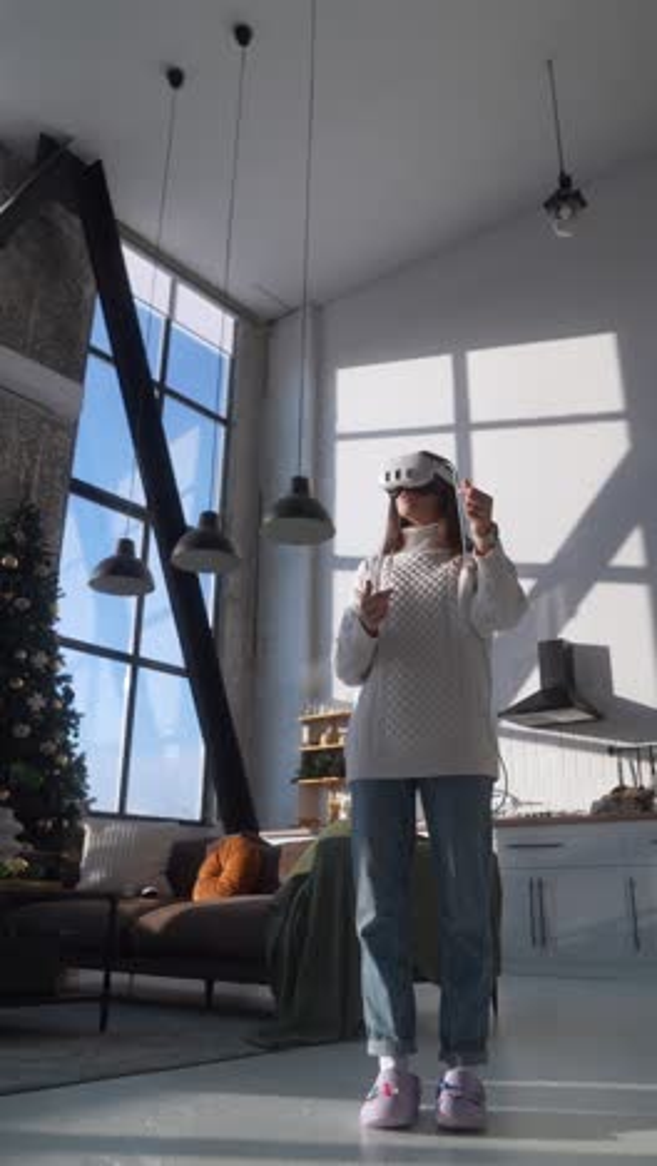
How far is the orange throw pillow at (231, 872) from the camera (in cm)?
397.4
